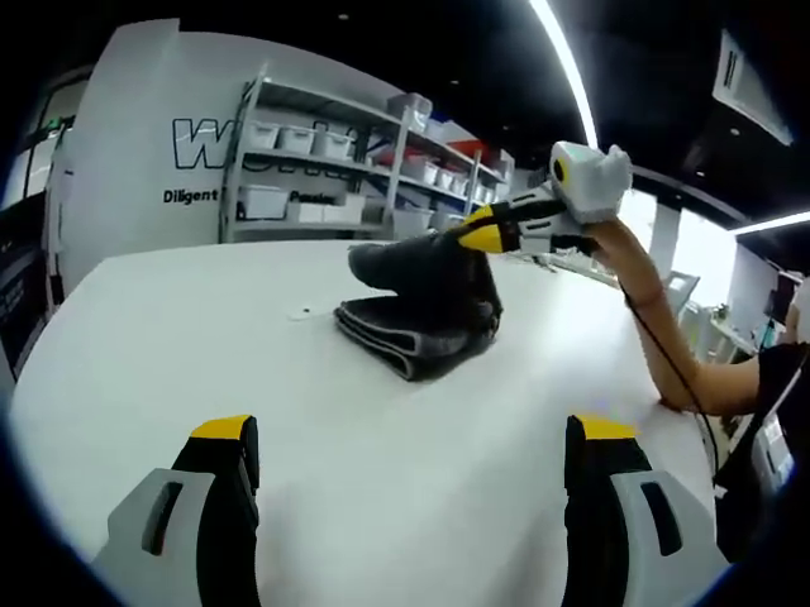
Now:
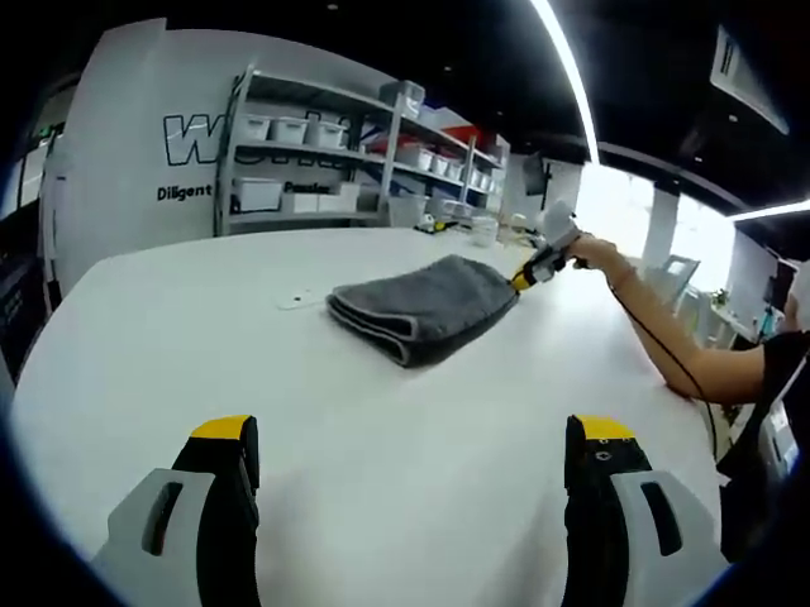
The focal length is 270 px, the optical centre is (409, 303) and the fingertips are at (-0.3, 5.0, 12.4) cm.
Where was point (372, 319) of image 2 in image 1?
[377, 333]
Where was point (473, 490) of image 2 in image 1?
[475, 498]
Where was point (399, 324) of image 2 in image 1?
[403, 339]
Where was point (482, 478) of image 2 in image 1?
[484, 487]
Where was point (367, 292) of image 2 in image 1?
[373, 307]
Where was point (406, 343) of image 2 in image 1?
[410, 358]
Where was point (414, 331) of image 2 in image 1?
[418, 347]
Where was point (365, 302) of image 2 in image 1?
[371, 317]
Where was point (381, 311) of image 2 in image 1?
[386, 326]
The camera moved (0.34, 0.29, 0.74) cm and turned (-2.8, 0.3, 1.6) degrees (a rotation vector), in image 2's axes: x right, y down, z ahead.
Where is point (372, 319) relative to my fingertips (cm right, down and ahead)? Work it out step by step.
In image 1: (377, 333)
Lens distortion: small
Corrected for the turn = (377, 333) rotated by (2.8, -0.3, -1.6) degrees = (376, 321)
Shift in x = 376 - 372 = 4 px, too small to triangulate
Depth by eye ≈ 27.6 cm
Right of the camera = (x - centre x) * depth / focal length = (372 - 409) * 27.6 / 270 = -3.8 cm
Down from the camera = (y - centre y) * depth / focal length = (319 - 303) * 27.6 / 270 = 1.6 cm
Offset = (right, down, depth) - fingertips = (-3.8, 1.6, 27.6) - (-0.3, 5.0, 12.4) = (-3.5, -3.4, 15.2) cm
Is that point where the fingertips would close? no
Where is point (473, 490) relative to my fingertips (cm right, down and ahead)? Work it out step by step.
In image 1: (475, 498)
Lens distortion: too large to triangulate
Depth by eye ≈ 13.5 cm
Right of the camera ≈ 4.0 cm
Down from the camera ≈ 11.6 cm
Offset = (right, down, depth) - fingertips = (4.0, 11.6, 13.5) - (-0.3, 5.0, 12.4) = (4.3, 6.6, 1.1) cm
Is that point where the fingertips would close? no
